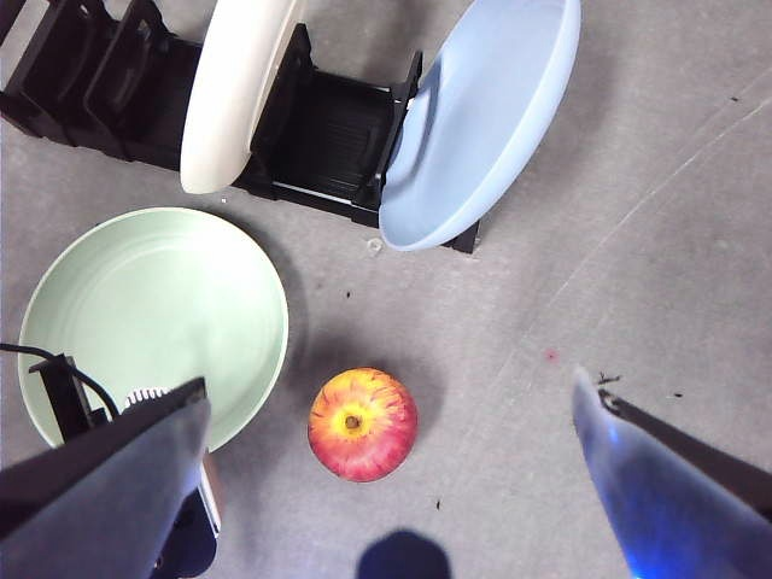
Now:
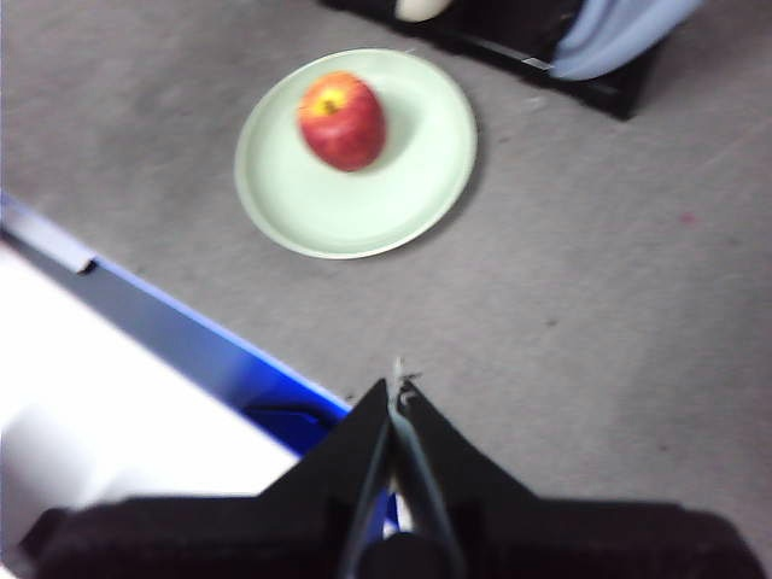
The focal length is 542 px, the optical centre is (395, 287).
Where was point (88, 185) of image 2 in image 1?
out of view
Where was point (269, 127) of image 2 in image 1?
[71, 332]
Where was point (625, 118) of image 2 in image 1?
[470, 250]
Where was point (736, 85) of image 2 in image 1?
[575, 191]
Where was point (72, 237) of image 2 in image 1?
out of view
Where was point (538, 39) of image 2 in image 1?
[362, 172]
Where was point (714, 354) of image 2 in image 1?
[604, 509]
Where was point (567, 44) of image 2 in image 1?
[393, 177]
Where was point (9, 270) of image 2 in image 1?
out of view
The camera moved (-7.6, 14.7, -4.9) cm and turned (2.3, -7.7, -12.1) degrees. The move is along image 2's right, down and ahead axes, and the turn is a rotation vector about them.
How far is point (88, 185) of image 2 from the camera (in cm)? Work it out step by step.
Match in image 1: out of view, so can't triangulate
Depth ≈ 50.7 cm
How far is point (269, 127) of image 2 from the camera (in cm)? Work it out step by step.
Match in image 1: (71, 332)
Lens distortion: small
Corrected for the turn = (71, 332) rotated by (-2.3, 7.7, 12.1) degrees = (158, 293)
Parallax in y = 293 − 127 = 166 px
Pixels from centre = 293 − 287 = 6 px
Depth = (focal length × move down − pixels from centre × move ahead) ÷ parallax = (542 × 14.7 − 6 × (-4.9)) ÷ 166 = (7967.4 − (-29.4)) ÷ 166 = 7996.8 ÷ 166 = 48.2 cm
